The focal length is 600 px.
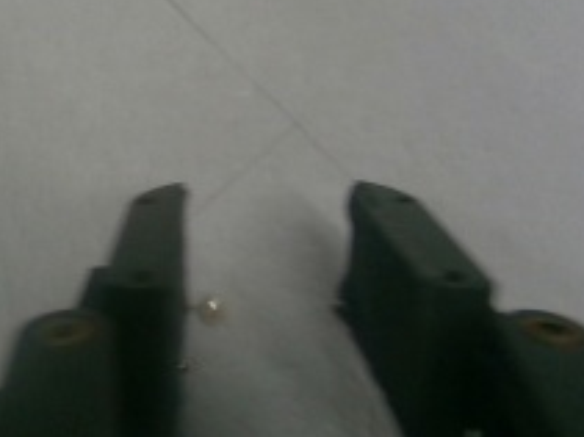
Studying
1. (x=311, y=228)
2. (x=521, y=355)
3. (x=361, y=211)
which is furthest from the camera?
(x=311, y=228)

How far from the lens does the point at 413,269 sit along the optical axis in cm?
7.5

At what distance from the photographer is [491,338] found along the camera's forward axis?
72 mm

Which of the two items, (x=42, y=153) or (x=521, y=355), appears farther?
(x=42, y=153)

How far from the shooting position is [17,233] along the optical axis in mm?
120

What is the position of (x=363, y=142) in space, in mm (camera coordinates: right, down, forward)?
(15, -16, 128)

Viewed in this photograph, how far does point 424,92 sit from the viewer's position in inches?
5.15

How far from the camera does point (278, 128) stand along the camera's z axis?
127 millimetres

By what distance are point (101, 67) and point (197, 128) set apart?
2.6 centimetres

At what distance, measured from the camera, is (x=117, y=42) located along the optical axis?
5.10 inches

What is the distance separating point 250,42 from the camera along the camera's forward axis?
13.1 cm

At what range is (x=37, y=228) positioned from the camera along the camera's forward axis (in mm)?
120

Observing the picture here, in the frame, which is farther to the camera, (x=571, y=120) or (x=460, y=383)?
(x=571, y=120)

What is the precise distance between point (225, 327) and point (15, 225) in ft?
0.16

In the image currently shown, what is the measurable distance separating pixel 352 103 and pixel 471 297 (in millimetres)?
67

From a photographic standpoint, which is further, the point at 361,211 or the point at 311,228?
the point at 311,228

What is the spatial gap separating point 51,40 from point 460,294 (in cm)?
10.5

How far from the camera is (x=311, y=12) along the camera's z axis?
133mm

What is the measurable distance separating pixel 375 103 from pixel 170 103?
0.04m

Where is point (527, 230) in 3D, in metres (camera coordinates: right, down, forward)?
(0.046, 0.002, 0.126)

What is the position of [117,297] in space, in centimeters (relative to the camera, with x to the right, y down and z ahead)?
(-2.1, 0.9, 6.9)

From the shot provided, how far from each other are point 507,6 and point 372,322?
0.09 m

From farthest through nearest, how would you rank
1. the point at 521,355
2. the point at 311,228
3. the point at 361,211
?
the point at 311,228, the point at 361,211, the point at 521,355
